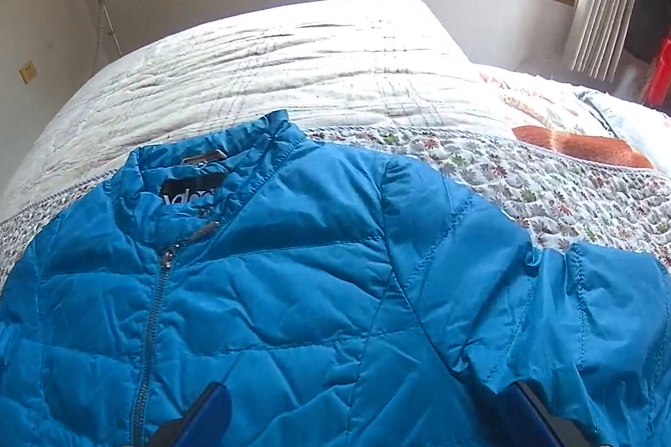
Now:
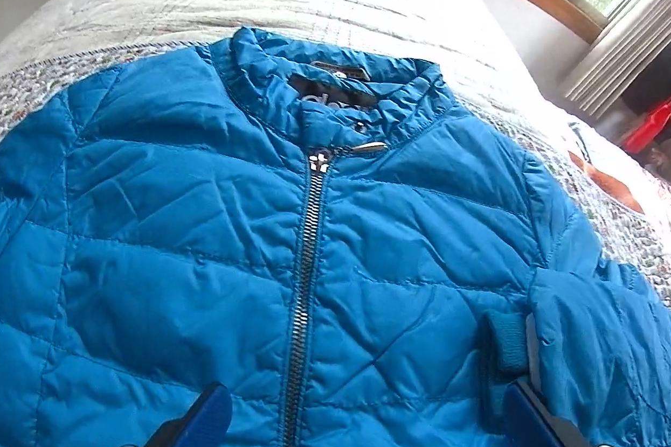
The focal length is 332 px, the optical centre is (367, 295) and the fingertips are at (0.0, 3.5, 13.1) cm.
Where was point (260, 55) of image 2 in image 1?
[135, 177]
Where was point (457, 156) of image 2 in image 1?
[281, 205]
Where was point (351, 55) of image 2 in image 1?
[212, 139]
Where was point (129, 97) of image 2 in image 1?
[66, 238]
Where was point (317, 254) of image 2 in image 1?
[154, 340]
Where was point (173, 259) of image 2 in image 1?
[82, 355]
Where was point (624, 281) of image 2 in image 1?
[569, 274]
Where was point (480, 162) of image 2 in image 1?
[311, 198]
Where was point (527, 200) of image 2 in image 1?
[381, 217]
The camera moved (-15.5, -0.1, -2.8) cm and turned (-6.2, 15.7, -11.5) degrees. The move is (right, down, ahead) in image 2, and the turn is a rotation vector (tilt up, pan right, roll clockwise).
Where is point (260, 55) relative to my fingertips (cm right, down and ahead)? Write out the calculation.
Same point in image 1: (135, 177)
Lens distortion: too large to triangulate
Depth by eye ~ 18.1 cm
Right of the camera ~ -7.7 cm
Down from the camera ~ -17.1 cm
Offset = (right, down, depth) - fingertips = (-7.7, -17.1, 18.1) - (0.0, 3.5, 13.1) = (-7.7, -20.6, 5.0) cm
Is that point where the fingertips would close? no
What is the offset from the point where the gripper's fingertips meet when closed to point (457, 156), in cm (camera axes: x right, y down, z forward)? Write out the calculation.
Same point in image 1: (281, 205)
Lens distortion: large, but it has little effect on this depth
Corrected for the turn = (281, 205) rotated by (6.2, -15.7, 11.5) degrees = (196, 124)
Shift in x = 196 - 457 = -261 px
Pixels from centre = 196 - 367 = -171 px
Depth = (focal length * move right - pixels from centre * move ahead) / shift = (332 * (-15.5) - (-171) * (-2.8)) / (-261) = (-5146 - 478.8) / (-261) = -5624.8 / (-261) = 21.6 cm
Right of the camera ~ 6.4 cm
Down from the camera ~ -9.9 cm
Offset = (right, down, depth) - fingertips = (6.4, -9.9, 21.6) - (0.0, 3.5, 13.1) = (6.4, -13.4, 8.5) cm
Is that point where the fingertips would close? no
